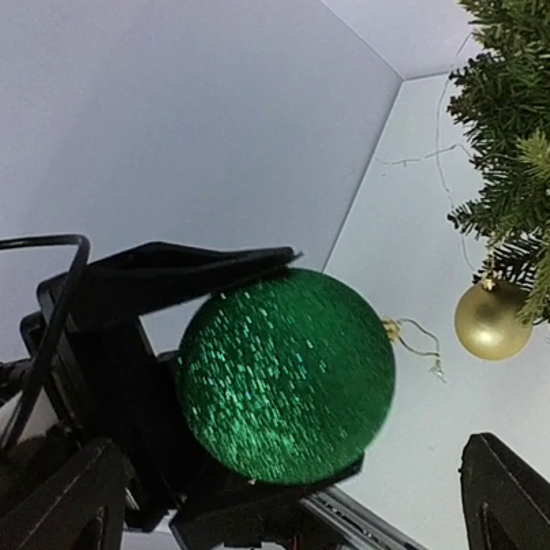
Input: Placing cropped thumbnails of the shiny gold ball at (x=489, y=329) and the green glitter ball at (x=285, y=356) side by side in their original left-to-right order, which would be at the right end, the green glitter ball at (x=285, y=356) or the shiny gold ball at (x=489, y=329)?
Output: The shiny gold ball
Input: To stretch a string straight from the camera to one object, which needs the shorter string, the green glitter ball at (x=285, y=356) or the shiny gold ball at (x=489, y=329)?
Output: The green glitter ball
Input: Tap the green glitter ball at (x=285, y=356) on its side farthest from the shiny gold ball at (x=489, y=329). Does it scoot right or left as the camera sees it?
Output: Right
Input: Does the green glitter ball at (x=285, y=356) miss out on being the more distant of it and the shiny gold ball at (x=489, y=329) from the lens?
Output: Yes
